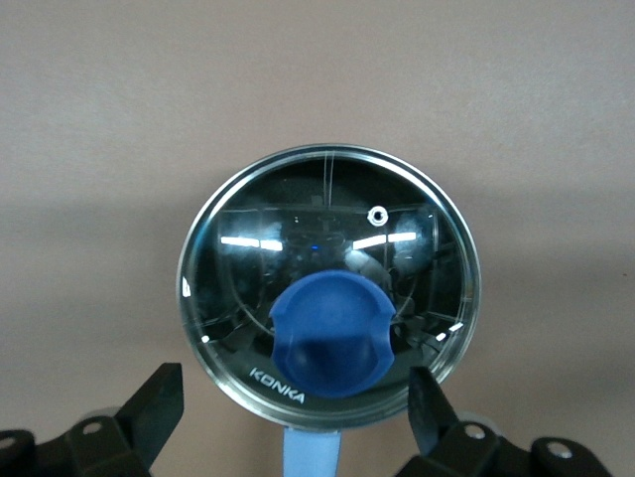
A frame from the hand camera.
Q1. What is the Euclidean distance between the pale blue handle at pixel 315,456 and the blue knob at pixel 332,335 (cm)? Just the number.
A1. 11.2

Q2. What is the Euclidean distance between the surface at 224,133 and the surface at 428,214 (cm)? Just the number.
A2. 15.9

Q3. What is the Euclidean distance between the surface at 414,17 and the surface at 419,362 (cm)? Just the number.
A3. 23.9

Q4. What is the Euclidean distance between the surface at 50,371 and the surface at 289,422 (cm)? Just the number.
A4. 22.4

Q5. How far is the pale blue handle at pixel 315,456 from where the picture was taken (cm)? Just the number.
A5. 24.3

